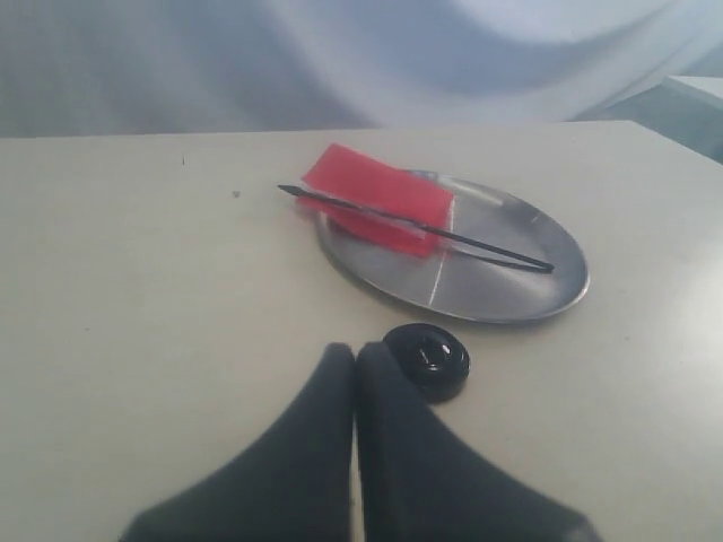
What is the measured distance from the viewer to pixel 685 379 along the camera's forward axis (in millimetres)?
437

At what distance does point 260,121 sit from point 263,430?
90.8 cm

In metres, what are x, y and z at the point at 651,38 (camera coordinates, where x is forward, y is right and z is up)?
(1.720, 0.892, 0.634)

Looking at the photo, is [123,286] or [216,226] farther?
[216,226]

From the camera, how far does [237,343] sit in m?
0.392

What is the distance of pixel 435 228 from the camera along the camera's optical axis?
546 mm

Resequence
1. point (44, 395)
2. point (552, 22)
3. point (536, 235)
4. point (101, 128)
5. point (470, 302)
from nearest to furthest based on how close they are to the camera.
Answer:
point (44, 395) < point (470, 302) < point (536, 235) < point (101, 128) < point (552, 22)

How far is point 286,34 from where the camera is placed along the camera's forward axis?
108.1 cm

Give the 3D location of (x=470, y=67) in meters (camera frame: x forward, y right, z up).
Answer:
(1.388, 0.276, 0.445)

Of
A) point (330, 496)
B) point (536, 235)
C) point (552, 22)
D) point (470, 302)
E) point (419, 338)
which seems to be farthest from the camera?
point (552, 22)

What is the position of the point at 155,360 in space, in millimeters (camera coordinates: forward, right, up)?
(367, -134, -75)

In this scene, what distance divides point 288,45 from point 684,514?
0.999 meters

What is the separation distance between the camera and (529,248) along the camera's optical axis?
567 mm

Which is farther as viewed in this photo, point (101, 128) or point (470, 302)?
point (101, 128)

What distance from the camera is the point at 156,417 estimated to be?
0.330 m

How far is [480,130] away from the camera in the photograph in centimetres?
88.1

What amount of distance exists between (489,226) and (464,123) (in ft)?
3.142

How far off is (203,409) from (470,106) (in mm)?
1281

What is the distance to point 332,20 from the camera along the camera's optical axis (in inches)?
44.08

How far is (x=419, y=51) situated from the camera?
1276mm

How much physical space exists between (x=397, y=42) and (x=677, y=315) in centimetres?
90.5

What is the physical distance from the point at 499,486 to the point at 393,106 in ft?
4.315

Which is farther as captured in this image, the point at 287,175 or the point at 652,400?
the point at 287,175
